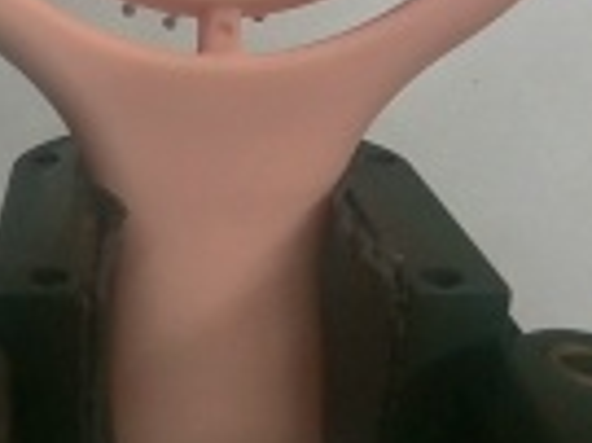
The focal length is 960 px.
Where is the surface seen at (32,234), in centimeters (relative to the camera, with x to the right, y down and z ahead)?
(-2.1, 0.1, 7.5)

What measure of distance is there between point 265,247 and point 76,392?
0.069ft

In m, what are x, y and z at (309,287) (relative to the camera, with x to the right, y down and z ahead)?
(0.001, 0.006, 0.085)

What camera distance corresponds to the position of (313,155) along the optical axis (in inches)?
3.14

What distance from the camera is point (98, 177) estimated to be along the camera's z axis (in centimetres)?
7.8

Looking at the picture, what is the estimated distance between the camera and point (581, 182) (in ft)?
0.711

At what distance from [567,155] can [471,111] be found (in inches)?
0.87

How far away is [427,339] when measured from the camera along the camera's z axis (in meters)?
0.072

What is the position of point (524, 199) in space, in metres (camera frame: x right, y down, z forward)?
(0.046, -0.005, 0.212)

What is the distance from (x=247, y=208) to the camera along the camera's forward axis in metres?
0.080

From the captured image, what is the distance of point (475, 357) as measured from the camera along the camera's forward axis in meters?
0.073

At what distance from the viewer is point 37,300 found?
0.068 m

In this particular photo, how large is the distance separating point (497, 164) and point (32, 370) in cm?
15.9

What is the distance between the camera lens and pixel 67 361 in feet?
0.225

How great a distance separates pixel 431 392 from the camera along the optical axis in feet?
0.239
